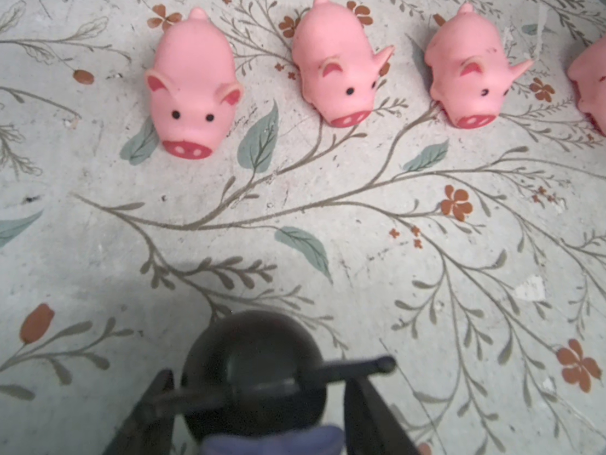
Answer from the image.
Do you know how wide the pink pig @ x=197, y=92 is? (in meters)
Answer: About 0.030 m across.
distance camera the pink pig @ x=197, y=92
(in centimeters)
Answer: 12.4 cm from the camera.
